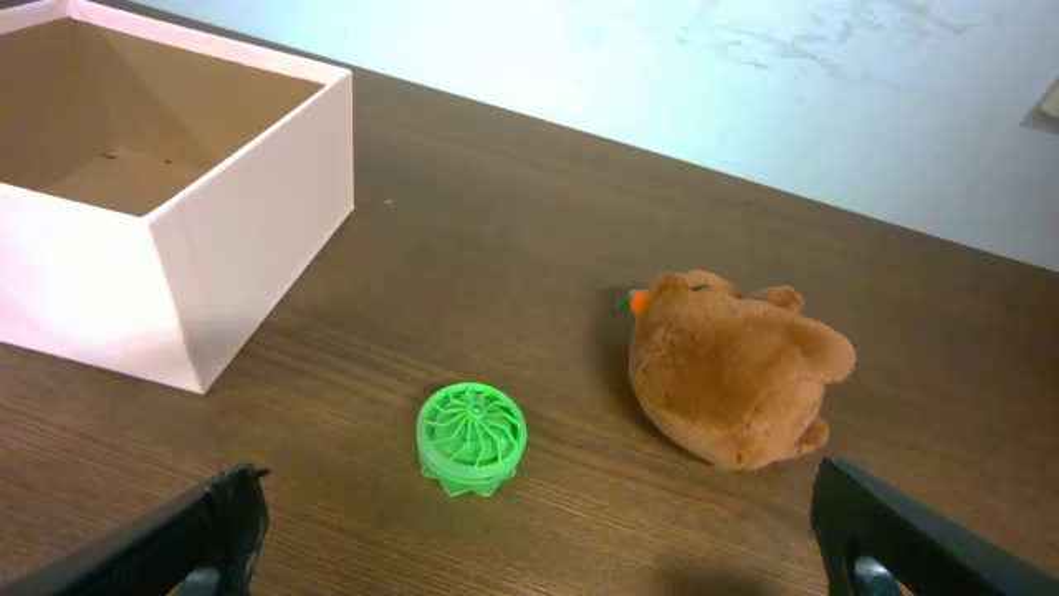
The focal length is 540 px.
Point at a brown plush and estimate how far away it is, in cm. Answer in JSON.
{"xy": [737, 373], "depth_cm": 25.0}
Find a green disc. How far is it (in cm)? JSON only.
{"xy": [472, 434], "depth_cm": 24.7}
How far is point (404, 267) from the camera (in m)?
0.367
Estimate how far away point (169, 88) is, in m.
0.366
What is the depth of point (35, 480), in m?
0.220
